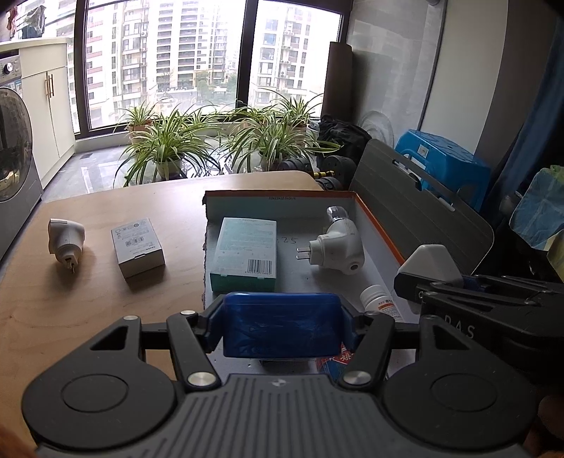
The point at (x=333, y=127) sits 133 centimeters from the camera.
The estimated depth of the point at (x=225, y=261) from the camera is 27 centimeters.
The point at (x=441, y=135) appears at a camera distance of 98 centimeters.
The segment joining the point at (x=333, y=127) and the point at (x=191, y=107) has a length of 100 centimeters.
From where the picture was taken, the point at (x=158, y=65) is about 132 centimeters away.
